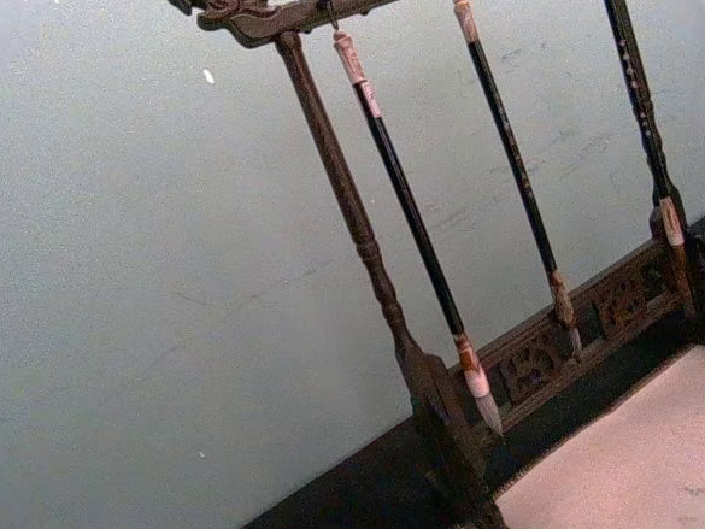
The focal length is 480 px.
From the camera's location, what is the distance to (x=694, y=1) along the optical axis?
51.3cm

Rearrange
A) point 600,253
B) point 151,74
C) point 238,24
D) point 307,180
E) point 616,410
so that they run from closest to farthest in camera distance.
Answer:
1. point 238,24
2. point 616,410
3. point 151,74
4. point 307,180
5. point 600,253

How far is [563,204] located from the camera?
49.0 cm

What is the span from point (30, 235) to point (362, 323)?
0.268 m

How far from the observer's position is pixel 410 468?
1.191ft

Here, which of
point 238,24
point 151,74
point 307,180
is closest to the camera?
point 238,24

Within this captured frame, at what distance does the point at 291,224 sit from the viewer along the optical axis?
1.317ft

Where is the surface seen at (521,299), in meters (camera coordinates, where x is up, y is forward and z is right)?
(-0.036, 0.488, 0.174)

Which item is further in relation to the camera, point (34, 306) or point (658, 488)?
point (34, 306)

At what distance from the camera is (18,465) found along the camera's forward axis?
0.359 meters

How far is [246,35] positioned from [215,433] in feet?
1.031

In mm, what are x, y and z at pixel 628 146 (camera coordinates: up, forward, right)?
(129, 509, 301)

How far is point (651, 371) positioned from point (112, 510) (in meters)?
0.436

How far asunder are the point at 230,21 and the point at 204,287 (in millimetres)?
216

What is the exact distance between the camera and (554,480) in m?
0.296

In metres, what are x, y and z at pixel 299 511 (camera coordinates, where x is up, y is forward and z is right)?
(-0.183, 0.350, -0.039)

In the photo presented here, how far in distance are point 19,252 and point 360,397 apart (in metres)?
0.298

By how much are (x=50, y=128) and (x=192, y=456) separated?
0.277 m

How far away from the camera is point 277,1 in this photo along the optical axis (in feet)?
1.225

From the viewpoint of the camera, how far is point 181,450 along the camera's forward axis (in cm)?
39.7

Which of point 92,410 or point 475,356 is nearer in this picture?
point 475,356

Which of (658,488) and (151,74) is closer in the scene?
(658,488)

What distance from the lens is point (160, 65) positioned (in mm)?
354
